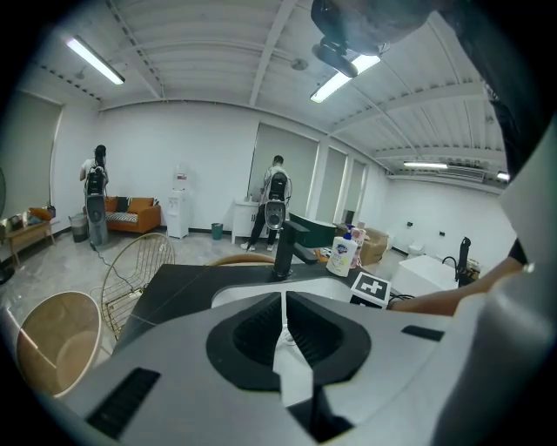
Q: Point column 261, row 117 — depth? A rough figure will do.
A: 2.3 meters or so.
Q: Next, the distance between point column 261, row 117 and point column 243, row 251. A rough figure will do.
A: Just about 2.7 meters.
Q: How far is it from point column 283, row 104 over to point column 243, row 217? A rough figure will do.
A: Looks like 2.4 meters.
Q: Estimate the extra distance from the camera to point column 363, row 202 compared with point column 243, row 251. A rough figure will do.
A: Point column 363, row 202 is 1.6 meters farther back.
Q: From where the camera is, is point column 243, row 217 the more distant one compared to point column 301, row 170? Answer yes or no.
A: no
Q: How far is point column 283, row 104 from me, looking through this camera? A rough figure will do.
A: I'd say 2.0 meters.
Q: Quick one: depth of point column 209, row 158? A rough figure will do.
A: It's about 2.2 meters away.
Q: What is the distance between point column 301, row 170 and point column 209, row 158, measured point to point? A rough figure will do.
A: Somewhere around 2.0 meters.
